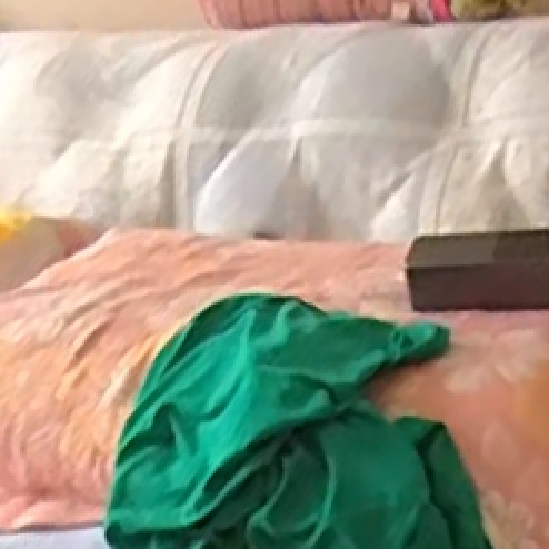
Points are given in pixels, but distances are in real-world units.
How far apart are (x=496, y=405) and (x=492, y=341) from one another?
0.09 meters

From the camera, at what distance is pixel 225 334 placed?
0.95 meters

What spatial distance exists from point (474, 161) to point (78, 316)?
15.72 inches

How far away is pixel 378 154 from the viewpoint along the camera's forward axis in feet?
4.04

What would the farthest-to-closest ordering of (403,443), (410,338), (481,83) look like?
(481,83), (410,338), (403,443)

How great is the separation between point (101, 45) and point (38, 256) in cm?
32.4

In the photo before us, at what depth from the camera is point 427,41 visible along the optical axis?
4.283ft

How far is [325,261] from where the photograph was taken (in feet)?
3.70

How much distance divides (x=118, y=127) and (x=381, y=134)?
34.4 centimetres

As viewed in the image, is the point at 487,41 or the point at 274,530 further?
the point at 487,41

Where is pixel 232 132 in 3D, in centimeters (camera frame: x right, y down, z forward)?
(-4.5, -15.5, 136.3)

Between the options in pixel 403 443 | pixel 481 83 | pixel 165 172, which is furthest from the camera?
pixel 165 172

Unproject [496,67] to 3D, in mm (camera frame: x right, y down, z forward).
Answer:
(221, -206, 1222)

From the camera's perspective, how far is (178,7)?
1757 mm

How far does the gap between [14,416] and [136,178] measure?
0.45 metres

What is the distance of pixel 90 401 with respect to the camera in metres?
0.99

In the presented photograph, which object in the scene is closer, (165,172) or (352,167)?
(352,167)

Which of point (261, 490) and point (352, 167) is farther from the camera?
point (352, 167)

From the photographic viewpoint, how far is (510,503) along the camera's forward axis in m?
0.80

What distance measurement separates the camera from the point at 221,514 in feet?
2.67

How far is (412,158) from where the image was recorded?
1.24 meters

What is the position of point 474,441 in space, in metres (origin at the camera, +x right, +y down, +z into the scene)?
(0.135, 0.112, 0.827)

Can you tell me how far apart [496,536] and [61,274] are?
55.2 cm
